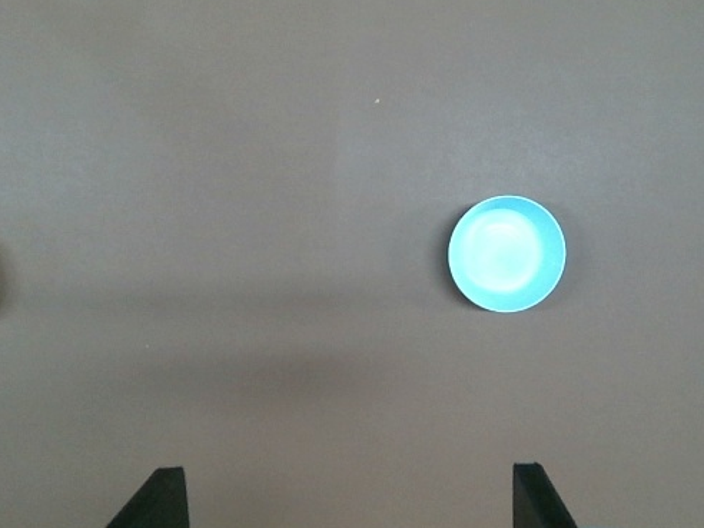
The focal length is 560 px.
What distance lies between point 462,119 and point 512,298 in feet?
0.66

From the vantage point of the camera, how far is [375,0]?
59.3cm

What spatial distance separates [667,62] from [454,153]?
0.25m

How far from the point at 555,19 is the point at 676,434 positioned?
479 mm

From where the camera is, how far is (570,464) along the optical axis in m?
0.61

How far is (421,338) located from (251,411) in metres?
0.21

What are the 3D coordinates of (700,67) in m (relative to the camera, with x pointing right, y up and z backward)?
(0.371, 0.209, -0.566)

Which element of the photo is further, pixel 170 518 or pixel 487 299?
pixel 487 299

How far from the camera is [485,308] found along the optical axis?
0.59 metres

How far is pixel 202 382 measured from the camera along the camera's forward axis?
64.8 centimetres

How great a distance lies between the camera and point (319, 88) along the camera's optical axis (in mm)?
607

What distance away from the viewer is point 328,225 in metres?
0.62

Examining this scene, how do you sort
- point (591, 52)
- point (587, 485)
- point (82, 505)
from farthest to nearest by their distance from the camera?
point (82, 505) → point (587, 485) → point (591, 52)

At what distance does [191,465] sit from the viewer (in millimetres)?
658

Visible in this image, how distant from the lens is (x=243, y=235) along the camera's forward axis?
0.63 m

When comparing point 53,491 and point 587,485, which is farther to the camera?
point 53,491

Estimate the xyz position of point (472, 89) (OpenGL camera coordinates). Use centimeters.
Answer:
(13.0, 18.8, -59.1)
